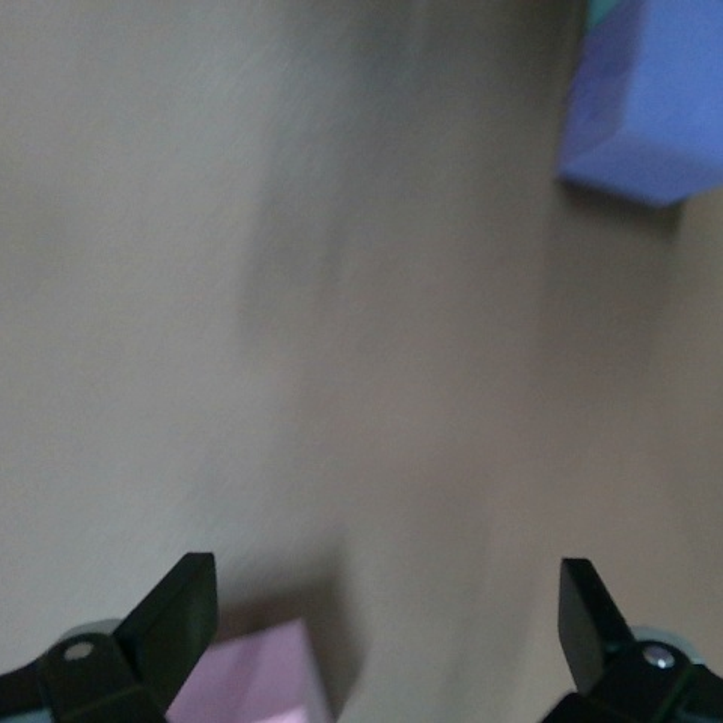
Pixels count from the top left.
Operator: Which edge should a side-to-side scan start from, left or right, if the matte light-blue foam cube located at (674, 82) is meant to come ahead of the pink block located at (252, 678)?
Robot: right
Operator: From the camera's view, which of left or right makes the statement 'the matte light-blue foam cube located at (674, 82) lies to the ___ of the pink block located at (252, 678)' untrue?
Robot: left
